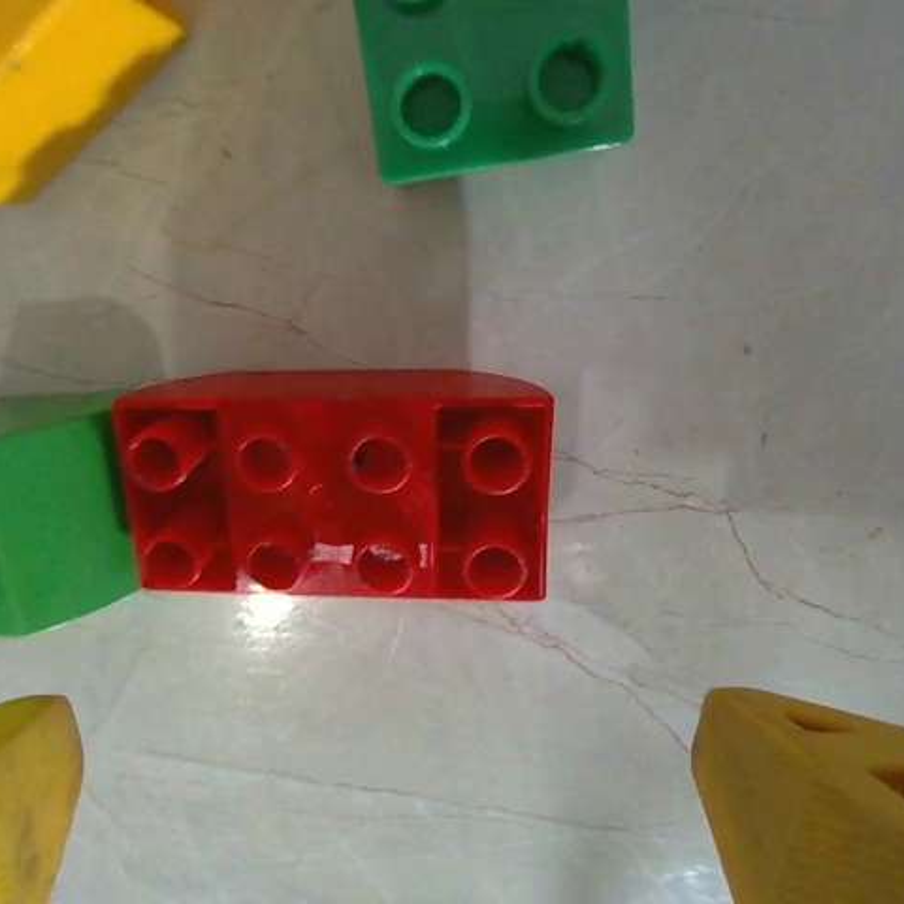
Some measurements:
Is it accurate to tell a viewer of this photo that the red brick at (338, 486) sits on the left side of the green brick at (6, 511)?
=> No
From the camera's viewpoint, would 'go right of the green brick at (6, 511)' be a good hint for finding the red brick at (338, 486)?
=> Yes
